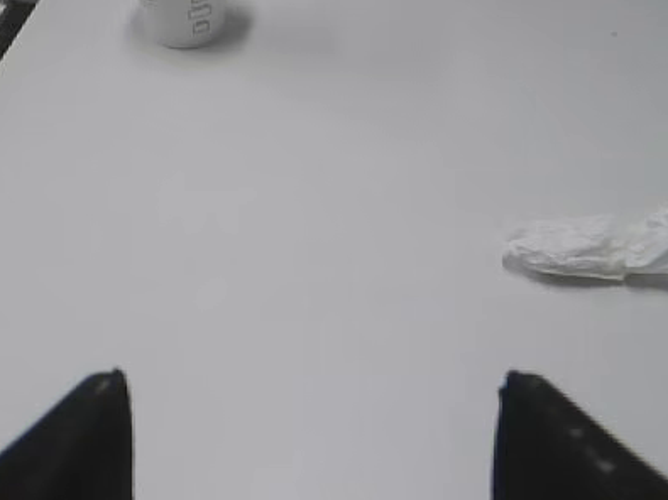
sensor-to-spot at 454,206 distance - 493 millimetres
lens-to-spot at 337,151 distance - 522 millimetres
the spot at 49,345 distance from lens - 416 millimetres
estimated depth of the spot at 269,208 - 486 millimetres
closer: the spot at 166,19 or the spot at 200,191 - the spot at 200,191
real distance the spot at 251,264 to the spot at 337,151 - 108 millimetres
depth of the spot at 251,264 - 457 millimetres
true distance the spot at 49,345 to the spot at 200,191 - 130 millimetres
